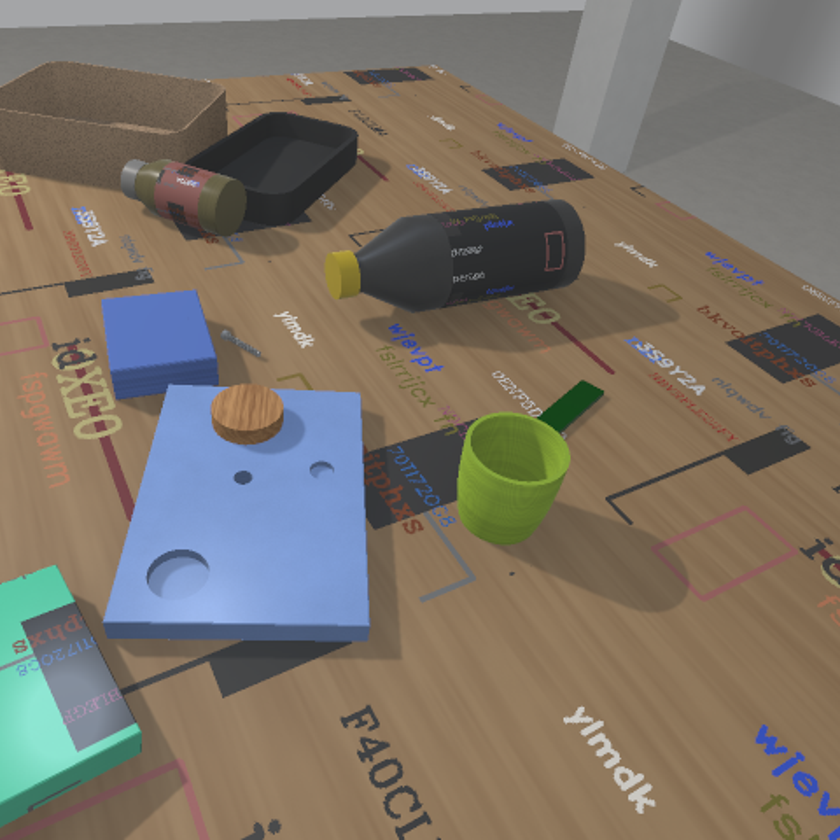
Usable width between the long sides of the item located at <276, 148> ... 9 cm
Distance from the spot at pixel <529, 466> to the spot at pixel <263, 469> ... 13 cm
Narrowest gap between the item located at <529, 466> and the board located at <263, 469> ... 5 cm
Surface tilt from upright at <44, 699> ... 82 deg
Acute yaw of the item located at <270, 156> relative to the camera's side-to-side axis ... 72 deg
